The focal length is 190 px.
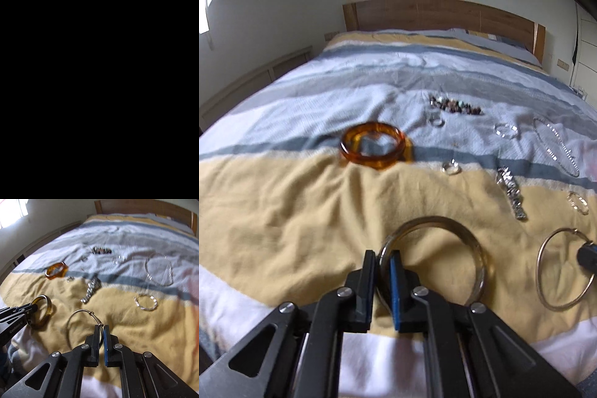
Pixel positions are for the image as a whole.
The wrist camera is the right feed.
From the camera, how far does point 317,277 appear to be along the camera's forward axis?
11.9 centimetres

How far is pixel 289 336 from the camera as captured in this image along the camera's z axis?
0.149 feet

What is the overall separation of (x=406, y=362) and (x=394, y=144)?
209 mm

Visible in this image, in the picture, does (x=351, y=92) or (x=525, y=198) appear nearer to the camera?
(x=525, y=198)

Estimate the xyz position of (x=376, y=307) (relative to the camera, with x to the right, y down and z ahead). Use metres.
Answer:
(-0.012, 0.067, 0.103)

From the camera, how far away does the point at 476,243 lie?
0.124 metres

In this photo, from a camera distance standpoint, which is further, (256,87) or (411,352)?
(256,87)

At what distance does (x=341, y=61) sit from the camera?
616 millimetres

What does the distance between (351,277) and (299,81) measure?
2.017ft

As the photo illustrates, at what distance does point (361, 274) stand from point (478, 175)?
14.7 cm

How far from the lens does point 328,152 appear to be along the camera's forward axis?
0.664 feet

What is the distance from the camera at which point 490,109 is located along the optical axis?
0.901ft

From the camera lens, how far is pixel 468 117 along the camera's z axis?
0.820 ft

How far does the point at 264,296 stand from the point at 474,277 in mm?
159

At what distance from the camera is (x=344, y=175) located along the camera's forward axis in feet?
0.575

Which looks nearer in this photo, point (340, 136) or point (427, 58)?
point (340, 136)

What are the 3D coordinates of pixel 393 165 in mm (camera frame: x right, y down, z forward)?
(-4, -34, 189)

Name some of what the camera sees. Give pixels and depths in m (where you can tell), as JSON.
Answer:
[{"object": "silver watch", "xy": [511, 191], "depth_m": 0.169}, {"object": "wooden headboard", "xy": [441, 16]}, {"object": "bead bracelet", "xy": [456, 105]}, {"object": "wide metal-lined amber bangle", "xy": [474, 244]}, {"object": "chain necklace", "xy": [556, 146]}]
